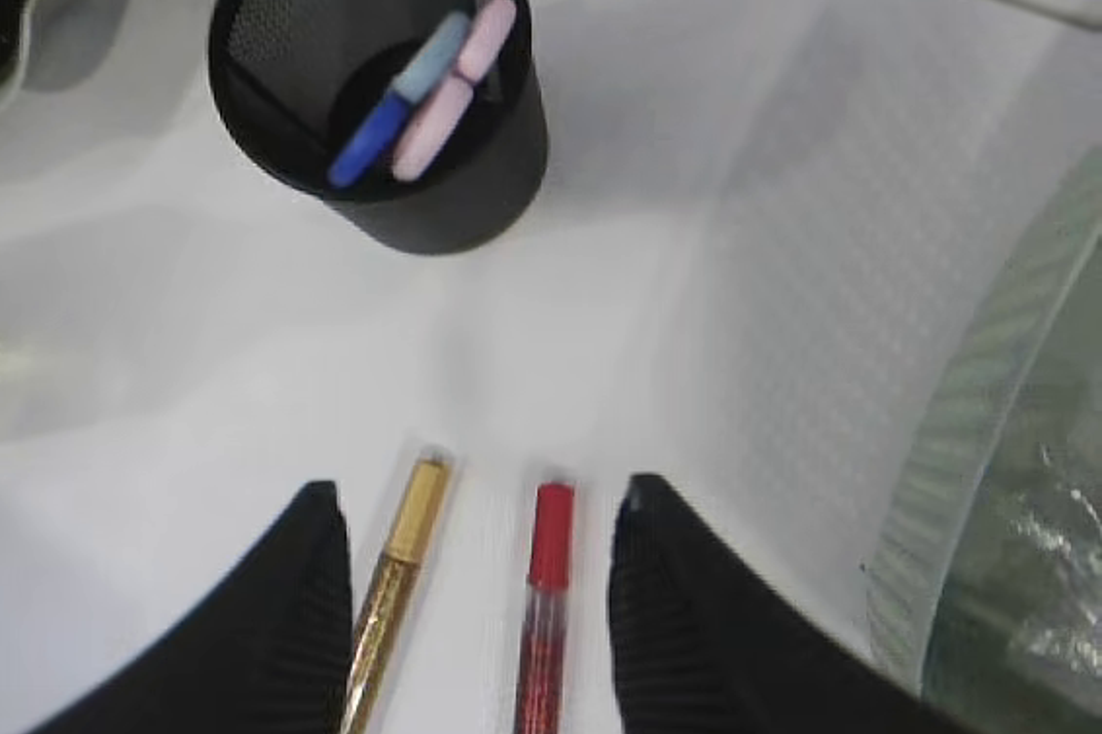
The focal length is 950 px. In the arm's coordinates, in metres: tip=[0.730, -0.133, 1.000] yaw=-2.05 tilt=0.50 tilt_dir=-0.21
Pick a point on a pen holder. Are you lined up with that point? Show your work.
Pen holder: pixel (376, 67)
Where the gripper would land: (550, 411)
Error right in the picture ≈ -0.056 m
Error up in the picture ≈ 0.117 m
Picture right, in the arm's axes = (cos(yaw), sin(yaw)) = (cos(-2.05), sin(-2.05)) = (-0.461, -0.887)
Picture up, in the arm's axes = (-sin(yaw), cos(yaw)) = (0.887, -0.461)
Move = error right × picture right + error up × picture up = -0.056 × (-0.461, -0.887) + 0.117 × (0.887, -0.461) = (0.130, -0.004) m
New position = tip + move = (0.730, -0.133) + (0.130, -0.004) = (0.860, -0.137) m
Distance to move = √(0.130² + (-0.004)²) = 0.130 m
Lined up (within 0.02 m)? 0.130 ≥ 0.02, so no
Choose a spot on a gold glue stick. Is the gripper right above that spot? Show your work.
Gold glue stick: pixel (388, 623)
Where the gripper would land: (550, 411)
Error right in the picture ≈ -0.053 m
Error up in the picture ≈ -0.068 m
Picture right, in the arm's axes = (cos(yaw), sin(yaw)) = (cos(-2.05), sin(-2.05)) = (-0.461, -0.887)
Picture up, in the arm's axes = (-sin(yaw), cos(yaw)) = (0.887, -0.461)
Move = error right × picture right + error up × picture up = -0.053 × (-0.461, -0.887) + (-0.068) × (0.887, -0.461) = (-0.036, 0.078) m
New position = tip + move = (0.730, -0.133) + (-0.036, 0.078) = (0.694, -0.055) m
Distance to move = √((-0.036)² + 0.078²) = 0.086 m
Lined up (within 0.02 m)? 0.086 ≥ 0.02, so no
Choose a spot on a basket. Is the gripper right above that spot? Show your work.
Basket: pixel (1007, 534)
Where the gripper would land: (550, 411)
Error right in the picture ≈ 0.135 m
Error up in the picture ≈ -0.035 m
Picture right, in the arm's axes = (cos(yaw), sin(yaw)) = (cos(-2.05), sin(-2.05)) = (-0.461, -0.887)
Picture up, in the arm's axes = (-sin(yaw), cos(yaw)) = (0.887, -0.461)
Move = error right × picture right + error up × picture up = 0.135 × (-0.461, -0.887) + (-0.035) × (0.887, -0.461) = (-0.093, -0.104) m
New position = tip + move = (0.730, -0.133) + (-0.093, -0.104) = (0.637, -0.237) m
Distance to move = √((-0.093)² + (-0.104)²) = 0.140 m
Lined up (within 0.02 m)? 0.140 ≥ 0.02, so no
